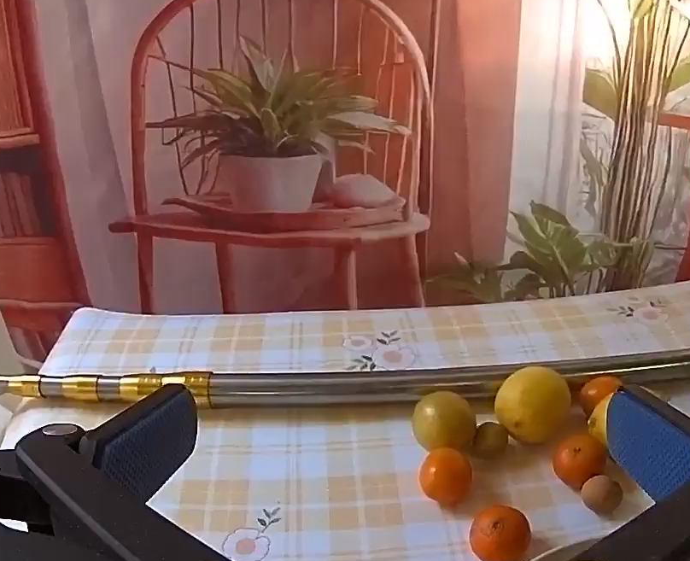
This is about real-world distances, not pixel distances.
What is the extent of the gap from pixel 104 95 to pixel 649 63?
742 mm

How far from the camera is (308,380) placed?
0.50m

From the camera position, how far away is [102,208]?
2.954ft

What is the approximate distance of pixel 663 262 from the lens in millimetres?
882

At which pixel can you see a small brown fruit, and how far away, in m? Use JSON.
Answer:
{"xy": [602, 493], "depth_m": 0.386}

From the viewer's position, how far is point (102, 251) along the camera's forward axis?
934 mm

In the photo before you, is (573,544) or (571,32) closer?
(573,544)

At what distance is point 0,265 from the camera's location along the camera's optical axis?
95.4 cm

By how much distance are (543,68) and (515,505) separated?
57.8cm

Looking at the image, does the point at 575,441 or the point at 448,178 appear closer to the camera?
the point at 575,441

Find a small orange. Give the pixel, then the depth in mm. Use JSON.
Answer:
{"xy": [499, 533], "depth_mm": 360}

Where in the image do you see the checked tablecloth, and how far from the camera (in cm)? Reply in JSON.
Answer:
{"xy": [325, 482], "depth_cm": 44.2}

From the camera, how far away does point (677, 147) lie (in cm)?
79.8

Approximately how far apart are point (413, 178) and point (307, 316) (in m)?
0.31

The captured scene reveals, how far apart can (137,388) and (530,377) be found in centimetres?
31.1

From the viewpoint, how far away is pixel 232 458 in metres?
0.46

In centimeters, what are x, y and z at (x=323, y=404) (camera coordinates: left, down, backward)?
(1.8, 9.9, -50.5)

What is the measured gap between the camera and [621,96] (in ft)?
2.54

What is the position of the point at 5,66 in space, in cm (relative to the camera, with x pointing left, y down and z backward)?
(49.4, -29.6, -78.9)

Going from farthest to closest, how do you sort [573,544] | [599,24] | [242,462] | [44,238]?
[44,238]
[599,24]
[242,462]
[573,544]
